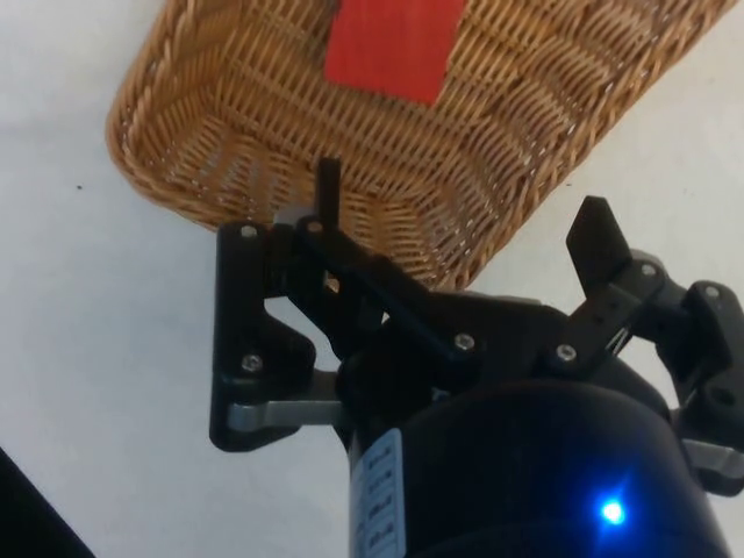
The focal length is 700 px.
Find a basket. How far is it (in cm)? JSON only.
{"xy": [208, 138], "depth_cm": 35.7}
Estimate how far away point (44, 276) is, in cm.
44.7
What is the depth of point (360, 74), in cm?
29.2
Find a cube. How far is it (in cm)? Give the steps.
Pixel: (393, 45)
Endpoints: (331, 26), (450, 54)
Apparent span = √((450 − 331)² + (54 − 26)²) = 122 px
Real span ≈ 4.9 cm
Depth = focal length × real span ÷ apparent span = 700 × 4.9 ÷ 122 = 28.1 cm
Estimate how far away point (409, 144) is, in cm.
36.9
